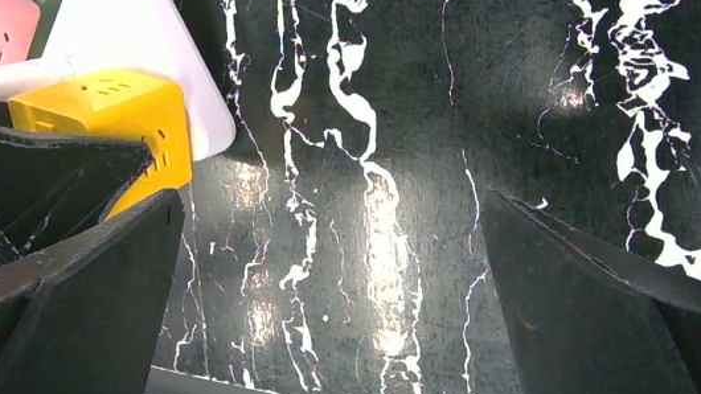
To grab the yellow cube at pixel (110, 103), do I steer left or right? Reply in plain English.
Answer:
I'd say left.
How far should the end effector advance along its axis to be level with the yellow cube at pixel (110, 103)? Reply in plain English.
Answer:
Around 3 inches to go.
